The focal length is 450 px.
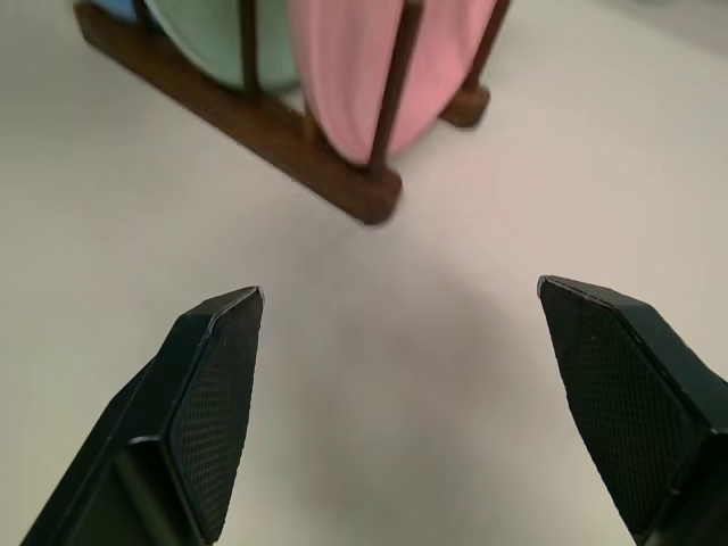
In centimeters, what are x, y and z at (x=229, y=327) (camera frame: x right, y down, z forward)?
(-2.2, 0.9, 7.9)

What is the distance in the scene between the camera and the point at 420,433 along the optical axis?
0.147m

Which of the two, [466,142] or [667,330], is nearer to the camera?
[667,330]

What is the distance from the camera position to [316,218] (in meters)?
0.208

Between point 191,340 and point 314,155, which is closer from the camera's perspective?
point 191,340

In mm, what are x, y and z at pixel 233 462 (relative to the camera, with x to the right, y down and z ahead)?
(-22, 33, 78)

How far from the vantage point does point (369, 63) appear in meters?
0.172

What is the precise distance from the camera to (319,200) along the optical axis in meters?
0.215

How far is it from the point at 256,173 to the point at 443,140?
0.345ft

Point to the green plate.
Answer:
(217, 35)

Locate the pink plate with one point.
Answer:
[375,61]

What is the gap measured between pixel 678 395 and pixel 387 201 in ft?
0.516

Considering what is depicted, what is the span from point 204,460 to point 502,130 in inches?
9.86

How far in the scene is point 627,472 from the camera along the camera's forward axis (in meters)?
0.070

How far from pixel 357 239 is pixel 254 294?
0.367 feet

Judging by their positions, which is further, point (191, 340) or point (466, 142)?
point (466, 142)

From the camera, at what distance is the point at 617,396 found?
72mm

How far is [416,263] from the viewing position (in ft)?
0.653

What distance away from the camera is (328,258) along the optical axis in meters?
0.195
